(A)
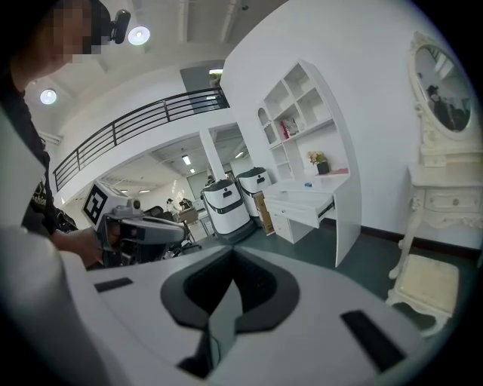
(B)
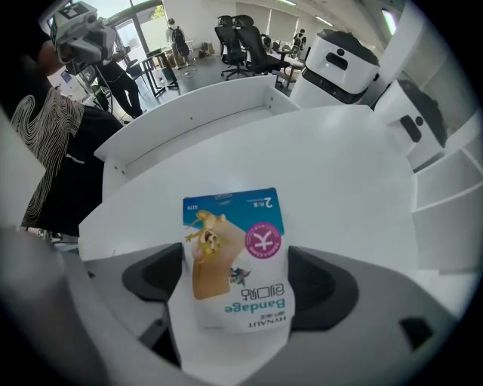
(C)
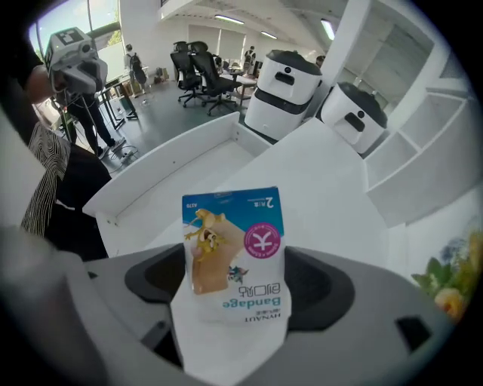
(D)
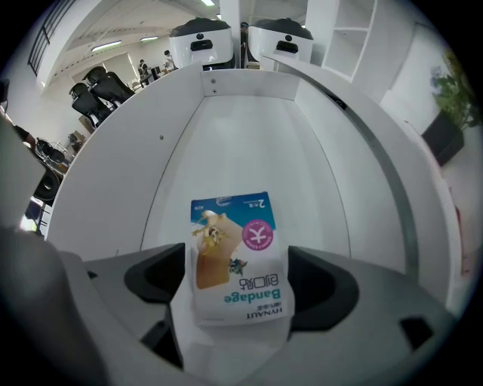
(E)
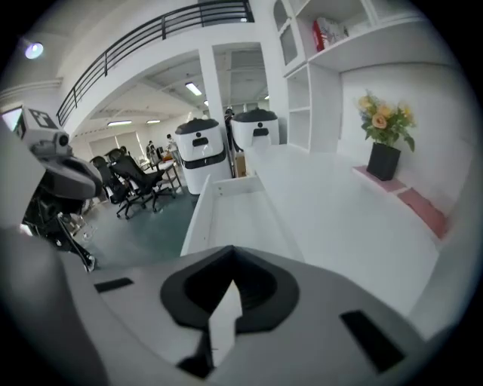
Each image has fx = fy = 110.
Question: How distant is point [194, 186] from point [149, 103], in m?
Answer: Somewhere around 4.00 metres.

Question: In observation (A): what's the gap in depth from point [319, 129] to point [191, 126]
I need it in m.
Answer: 1.30 metres farther.

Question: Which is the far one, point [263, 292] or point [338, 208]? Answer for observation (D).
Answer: Point [338, 208] is the farther one.

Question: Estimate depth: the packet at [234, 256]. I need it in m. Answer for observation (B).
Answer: Depth: 0.08 metres.

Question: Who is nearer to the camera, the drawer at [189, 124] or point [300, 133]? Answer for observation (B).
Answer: Point [300, 133].

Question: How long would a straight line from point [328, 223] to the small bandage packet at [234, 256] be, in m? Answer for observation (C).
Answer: 0.26 metres

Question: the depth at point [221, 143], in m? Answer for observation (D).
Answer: Close to 0.20 metres.

